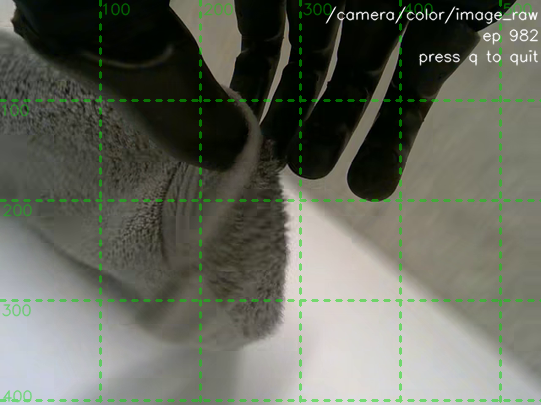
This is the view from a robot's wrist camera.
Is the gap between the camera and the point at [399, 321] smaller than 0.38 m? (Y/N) N
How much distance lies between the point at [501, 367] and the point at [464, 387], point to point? 0.178 m
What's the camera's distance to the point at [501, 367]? 0.557 m
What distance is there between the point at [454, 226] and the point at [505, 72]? 0.273 m
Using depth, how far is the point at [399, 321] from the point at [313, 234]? 0.200 m
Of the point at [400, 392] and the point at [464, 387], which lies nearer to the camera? the point at [400, 392]
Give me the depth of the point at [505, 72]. 0.550 m
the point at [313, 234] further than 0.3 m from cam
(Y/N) Y
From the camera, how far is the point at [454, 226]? 0.609 m
